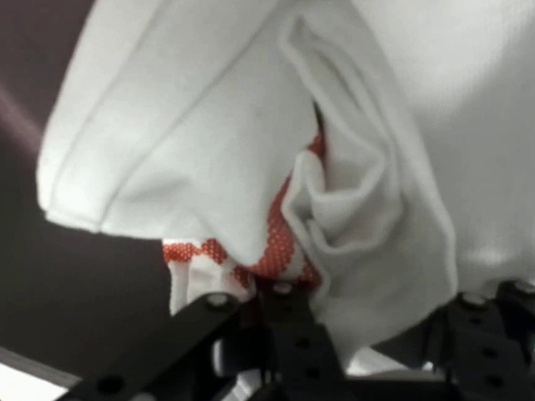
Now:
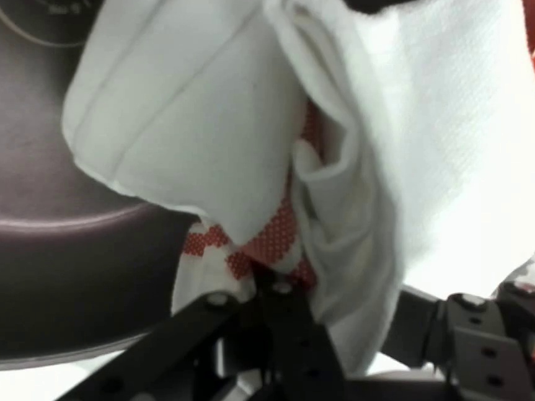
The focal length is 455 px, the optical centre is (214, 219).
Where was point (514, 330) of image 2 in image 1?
on the gripper
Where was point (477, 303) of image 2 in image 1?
on the gripper
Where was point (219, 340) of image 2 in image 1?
on the gripper
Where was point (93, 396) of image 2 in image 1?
on the gripper
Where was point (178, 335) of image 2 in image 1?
on the gripper
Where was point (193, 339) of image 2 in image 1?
on the gripper
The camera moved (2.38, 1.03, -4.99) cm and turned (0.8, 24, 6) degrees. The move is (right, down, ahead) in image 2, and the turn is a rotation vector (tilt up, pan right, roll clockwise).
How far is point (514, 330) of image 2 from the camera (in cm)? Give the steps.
Match in image 1: it moves with the camera, so can't triangulate
Estimated depth ≈ 11.8 cm
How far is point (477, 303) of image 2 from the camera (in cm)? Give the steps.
Match in image 1: it moves with the camera, so can't triangulate
Estimated depth ≈ 11.7 cm
